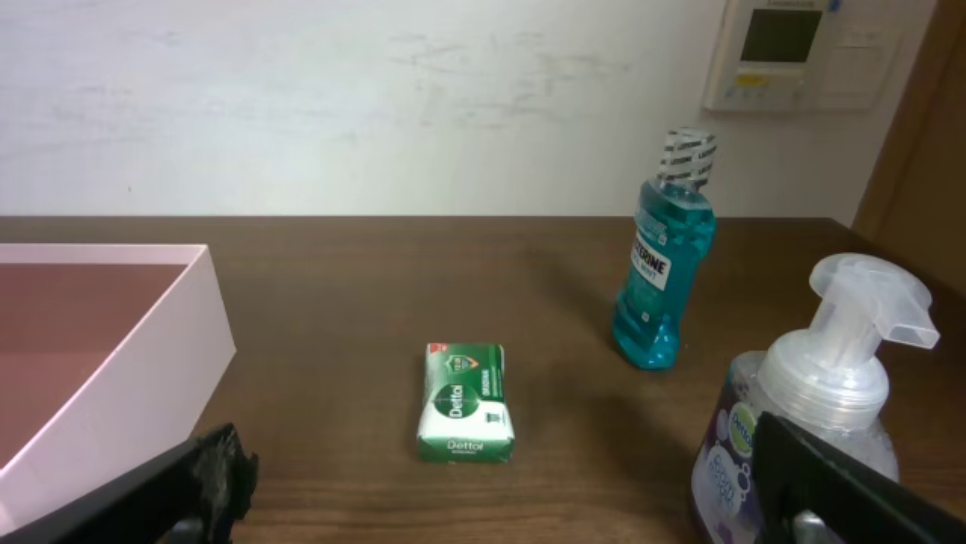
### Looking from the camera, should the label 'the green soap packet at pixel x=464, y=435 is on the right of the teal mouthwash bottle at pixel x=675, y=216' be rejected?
yes

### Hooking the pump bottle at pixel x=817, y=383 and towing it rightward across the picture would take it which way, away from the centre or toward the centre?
away from the centre

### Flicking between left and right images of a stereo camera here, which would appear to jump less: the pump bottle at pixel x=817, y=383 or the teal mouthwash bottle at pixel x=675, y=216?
the teal mouthwash bottle

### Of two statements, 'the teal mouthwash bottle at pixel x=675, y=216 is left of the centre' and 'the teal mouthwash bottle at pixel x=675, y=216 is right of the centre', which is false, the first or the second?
the first

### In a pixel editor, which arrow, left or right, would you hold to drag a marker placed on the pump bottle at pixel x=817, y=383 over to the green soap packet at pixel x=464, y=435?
left

